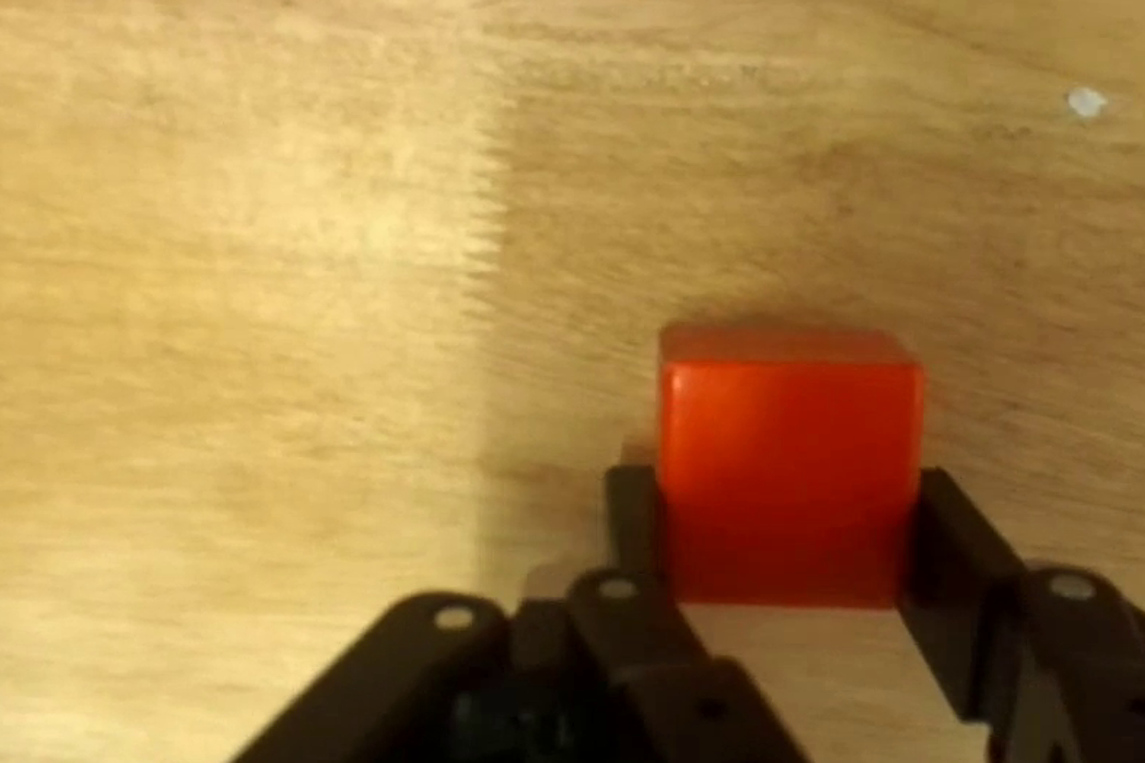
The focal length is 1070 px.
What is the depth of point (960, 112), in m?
0.161
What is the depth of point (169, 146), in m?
0.171
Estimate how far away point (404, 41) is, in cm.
16.4
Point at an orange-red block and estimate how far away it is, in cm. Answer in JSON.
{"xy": [788, 462], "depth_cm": 15.2}
